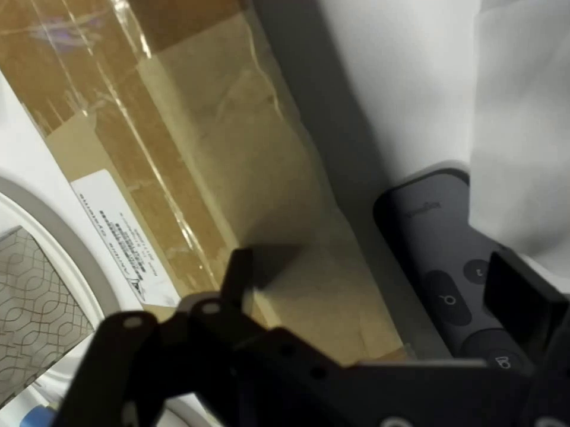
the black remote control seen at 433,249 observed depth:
20.0cm
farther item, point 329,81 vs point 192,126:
Point 329,81
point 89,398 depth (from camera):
8.3cm
